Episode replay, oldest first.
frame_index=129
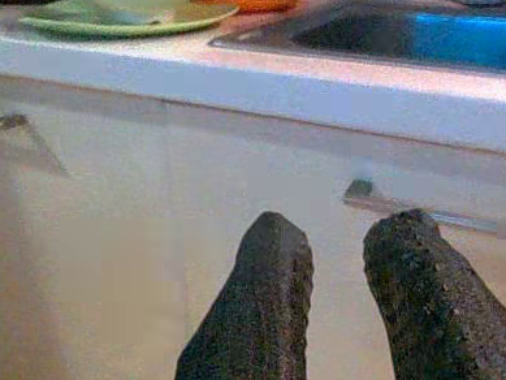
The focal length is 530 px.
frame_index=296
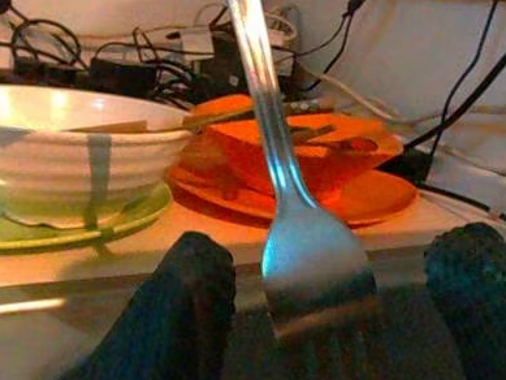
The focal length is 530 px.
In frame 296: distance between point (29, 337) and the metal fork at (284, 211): 15.1 cm
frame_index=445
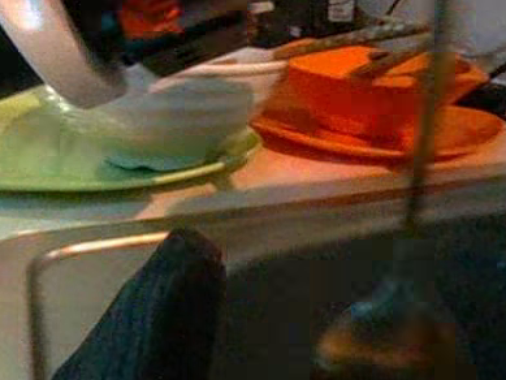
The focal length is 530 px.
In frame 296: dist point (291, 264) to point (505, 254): 4.5 cm
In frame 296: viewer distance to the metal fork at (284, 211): 11.9 cm
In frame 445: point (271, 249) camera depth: 24.7 cm
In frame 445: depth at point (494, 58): 49.2 cm
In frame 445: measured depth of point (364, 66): 33.4 cm
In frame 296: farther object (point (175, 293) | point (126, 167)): point (126, 167)
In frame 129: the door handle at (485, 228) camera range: 33.4 cm
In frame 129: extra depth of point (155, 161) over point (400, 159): 13.8 cm
